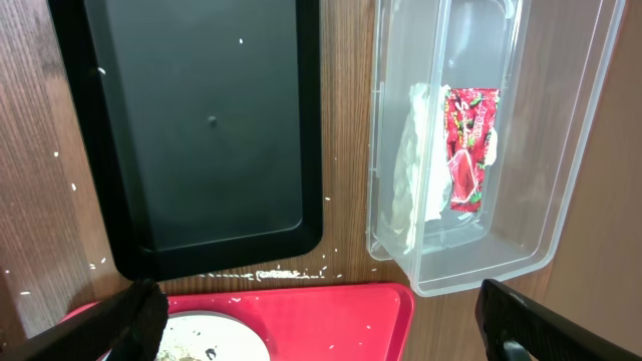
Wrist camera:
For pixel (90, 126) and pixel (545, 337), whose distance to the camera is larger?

Pixel (90, 126)

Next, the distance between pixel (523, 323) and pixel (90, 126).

0.310 meters

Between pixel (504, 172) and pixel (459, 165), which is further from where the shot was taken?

Pixel (504, 172)

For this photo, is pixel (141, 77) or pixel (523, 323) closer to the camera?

Pixel (523, 323)

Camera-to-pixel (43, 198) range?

0.274 meters

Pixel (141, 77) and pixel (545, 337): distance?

0.306 meters

